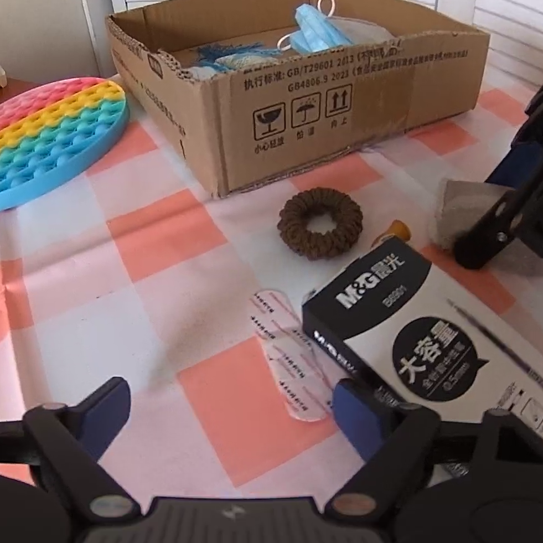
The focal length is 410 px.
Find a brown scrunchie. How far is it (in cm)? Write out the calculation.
Position in the image: (315, 201)
Edge pixels: (278, 223), (362, 223)
Size in pixels = 362 - 278 = 84 px
True size ≈ 4.5 cm
Depth = focal length × true size / size in pixels = 410 × 4.5 / 84 = 22.0 cm
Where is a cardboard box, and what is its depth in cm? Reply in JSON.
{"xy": [244, 128], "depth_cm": 20.8}
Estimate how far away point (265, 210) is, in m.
0.234
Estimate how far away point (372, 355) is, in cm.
14.8
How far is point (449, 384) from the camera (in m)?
0.138
